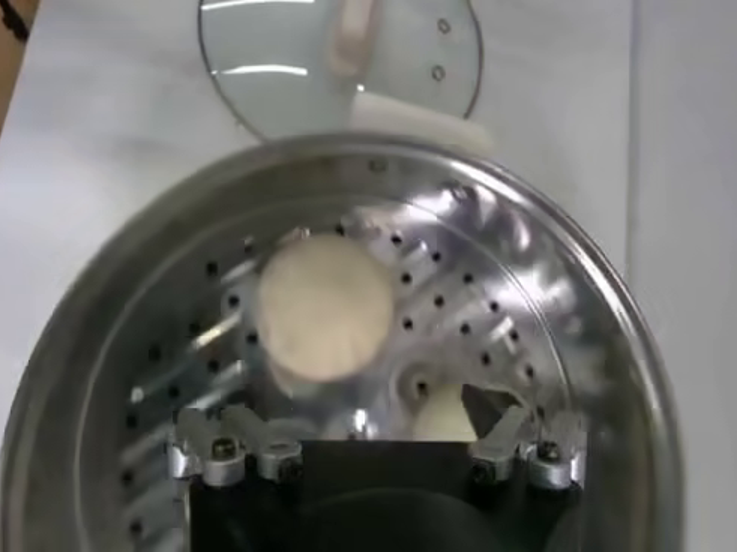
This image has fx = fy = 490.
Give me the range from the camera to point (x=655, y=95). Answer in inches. 22 in
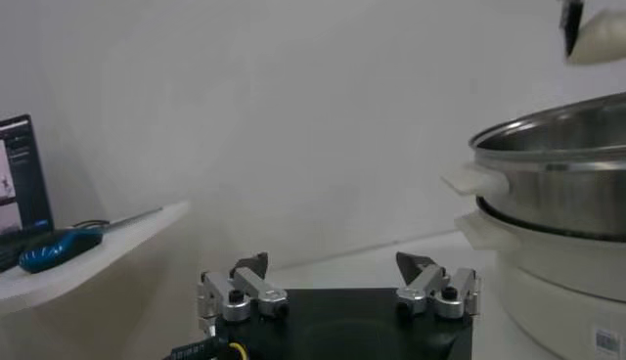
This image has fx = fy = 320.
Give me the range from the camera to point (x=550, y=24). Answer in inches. 22 in
